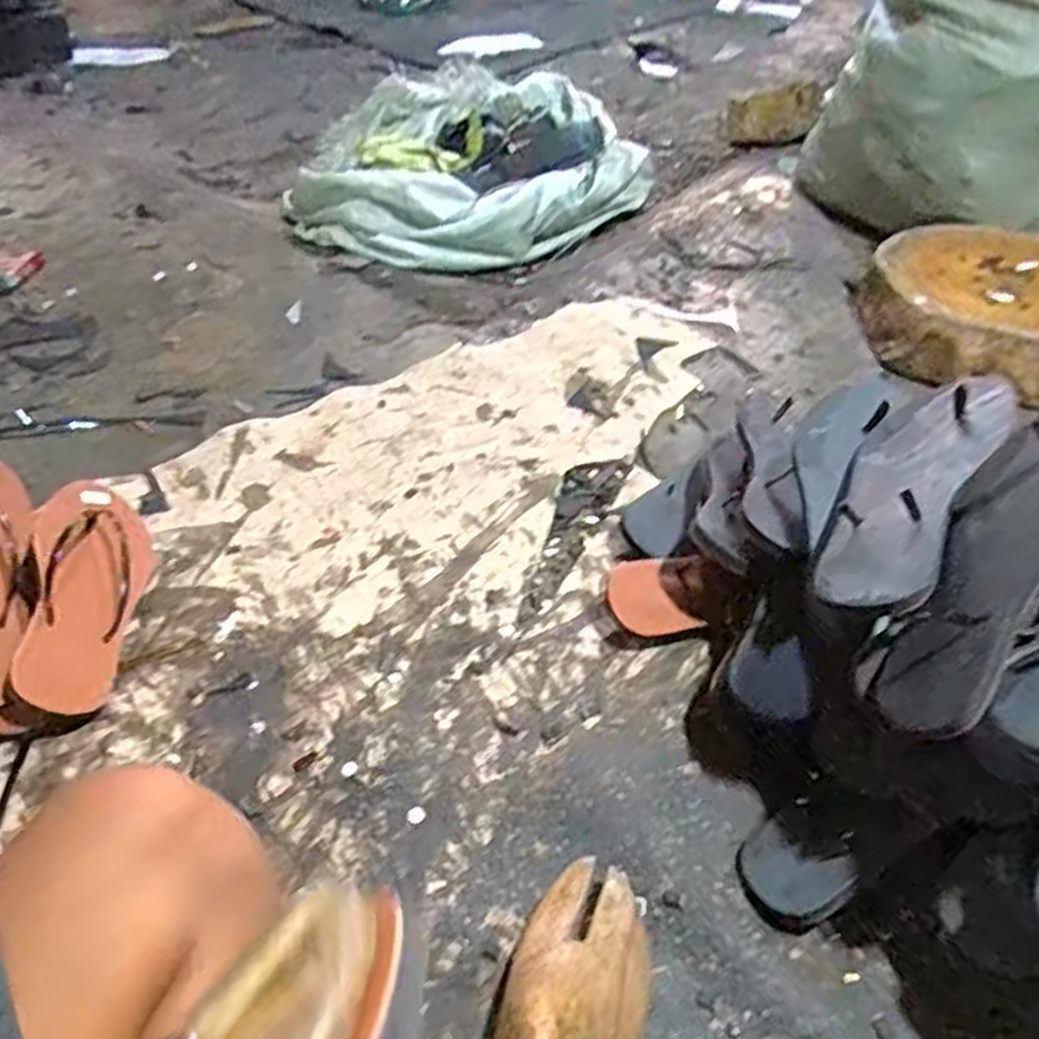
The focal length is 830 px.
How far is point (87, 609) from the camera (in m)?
0.701
